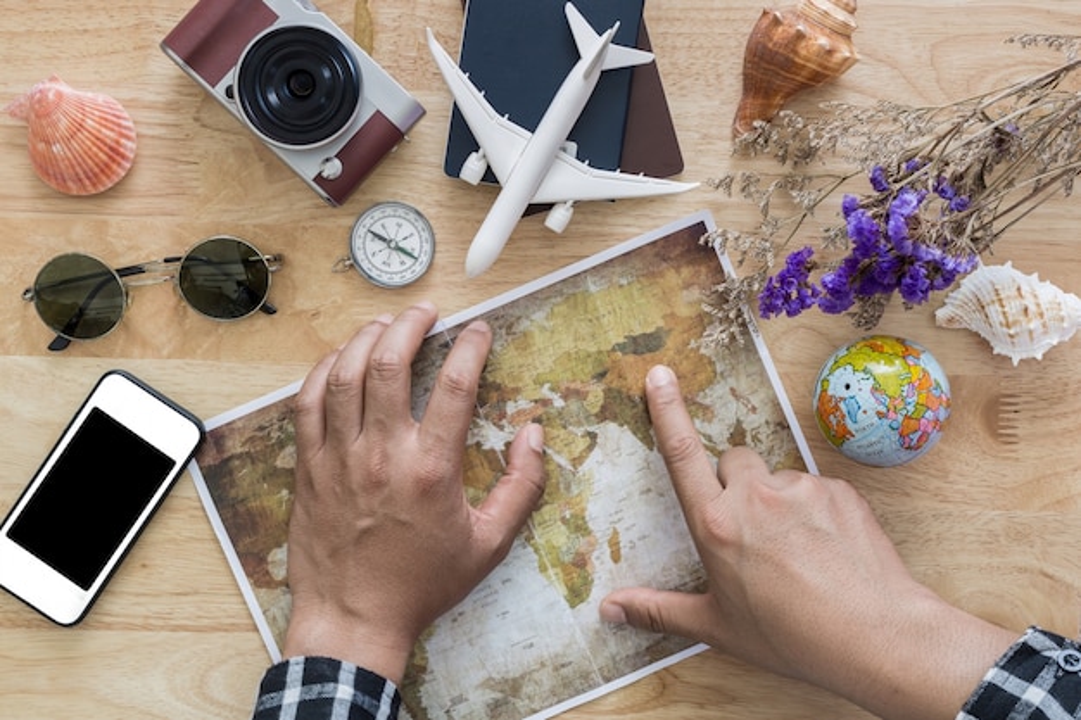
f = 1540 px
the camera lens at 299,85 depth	76.6 centimeters
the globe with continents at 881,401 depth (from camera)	74.9 centimeters
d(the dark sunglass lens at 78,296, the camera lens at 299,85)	16.2 centimeters
